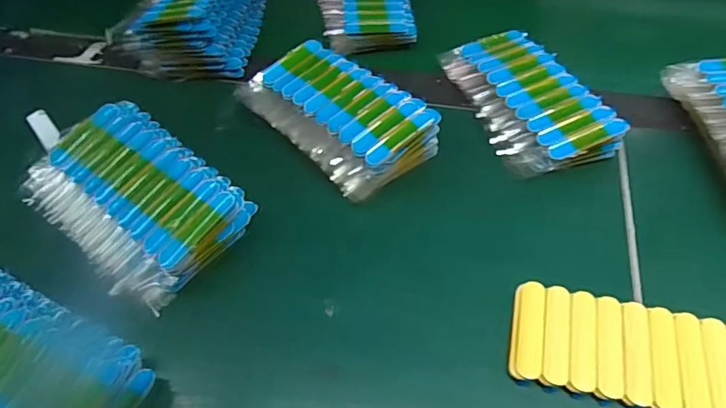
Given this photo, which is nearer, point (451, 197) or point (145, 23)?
point (451, 197)

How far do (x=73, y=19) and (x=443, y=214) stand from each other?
1.932 ft

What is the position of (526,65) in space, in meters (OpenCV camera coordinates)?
(0.141, -0.120, 0.435)

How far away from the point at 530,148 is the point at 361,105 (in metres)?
0.14

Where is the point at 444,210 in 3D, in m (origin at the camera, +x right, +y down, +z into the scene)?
(0.062, 0.004, 0.391)

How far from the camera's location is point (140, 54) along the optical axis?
480mm

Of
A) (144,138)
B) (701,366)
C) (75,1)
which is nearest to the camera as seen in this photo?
(701,366)

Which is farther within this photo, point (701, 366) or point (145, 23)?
point (145, 23)

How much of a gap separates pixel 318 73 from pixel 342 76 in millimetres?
22

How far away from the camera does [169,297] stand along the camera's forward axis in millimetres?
352

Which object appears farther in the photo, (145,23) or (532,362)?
(145,23)

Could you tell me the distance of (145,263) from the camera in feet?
1.14

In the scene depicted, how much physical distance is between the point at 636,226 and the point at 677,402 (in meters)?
0.12

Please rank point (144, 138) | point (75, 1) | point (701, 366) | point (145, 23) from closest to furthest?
point (701, 366) → point (144, 138) → point (145, 23) → point (75, 1)

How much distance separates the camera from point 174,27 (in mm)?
463

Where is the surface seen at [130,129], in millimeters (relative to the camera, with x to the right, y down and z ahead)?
(-178, -58, 400)

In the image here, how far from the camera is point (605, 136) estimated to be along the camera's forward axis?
1.244ft

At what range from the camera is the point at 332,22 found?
51.1cm

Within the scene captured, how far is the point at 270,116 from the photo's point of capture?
439 mm

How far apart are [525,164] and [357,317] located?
17.1 centimetres

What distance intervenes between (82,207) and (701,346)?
0.41 m

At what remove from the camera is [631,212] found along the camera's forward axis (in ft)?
1.21

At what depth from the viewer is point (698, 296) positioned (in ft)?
1.08
